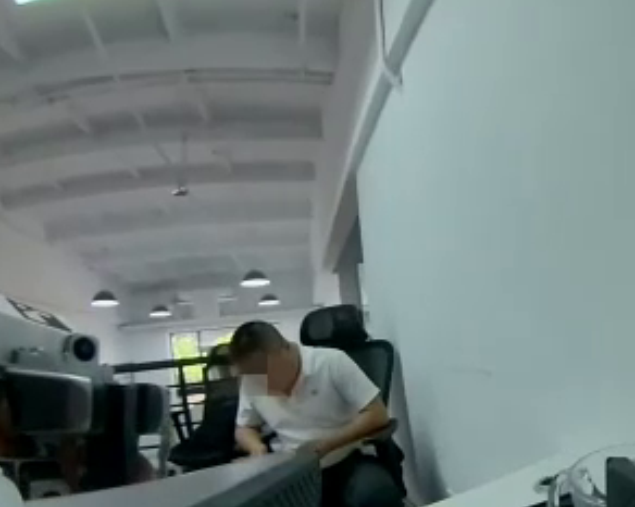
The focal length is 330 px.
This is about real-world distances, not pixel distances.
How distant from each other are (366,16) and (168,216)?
4.389 meters

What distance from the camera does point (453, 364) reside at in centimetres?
87.6

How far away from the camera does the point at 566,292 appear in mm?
423

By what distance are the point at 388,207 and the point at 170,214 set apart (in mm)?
4505

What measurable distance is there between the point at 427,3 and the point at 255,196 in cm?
438.8

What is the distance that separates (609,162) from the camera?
33.0 centimetres

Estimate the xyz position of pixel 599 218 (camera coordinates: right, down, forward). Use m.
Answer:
(0.391, -0.063, 0.354)

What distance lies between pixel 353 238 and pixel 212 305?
122.59 inches

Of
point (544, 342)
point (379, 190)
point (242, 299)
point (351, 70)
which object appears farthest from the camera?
point (242, 299)

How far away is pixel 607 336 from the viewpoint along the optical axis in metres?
0.332

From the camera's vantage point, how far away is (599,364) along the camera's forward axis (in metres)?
0.345

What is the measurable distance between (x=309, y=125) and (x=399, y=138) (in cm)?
283.2

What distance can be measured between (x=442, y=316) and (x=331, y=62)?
100.59 inches

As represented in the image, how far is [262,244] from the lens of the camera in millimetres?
5537

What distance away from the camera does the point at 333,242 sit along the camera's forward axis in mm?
3809

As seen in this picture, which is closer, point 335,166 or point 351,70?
point 351,70

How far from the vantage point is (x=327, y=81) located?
288.7 cm

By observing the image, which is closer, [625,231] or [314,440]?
[625,231]

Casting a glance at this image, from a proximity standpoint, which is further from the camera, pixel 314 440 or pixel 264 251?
pixel 264 251

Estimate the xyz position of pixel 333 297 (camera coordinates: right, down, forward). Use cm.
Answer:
(22.8, 64.8, 506.4)

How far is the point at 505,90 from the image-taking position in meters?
0.585

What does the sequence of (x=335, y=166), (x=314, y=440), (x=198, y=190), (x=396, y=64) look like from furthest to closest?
1. (x=198, y=190)
2. (x=335, y=166)
3. (x=396, y=64)
4. (x=314, y=440)

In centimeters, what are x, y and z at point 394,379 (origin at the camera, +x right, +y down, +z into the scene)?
(35.0, 62.4, 154.0)
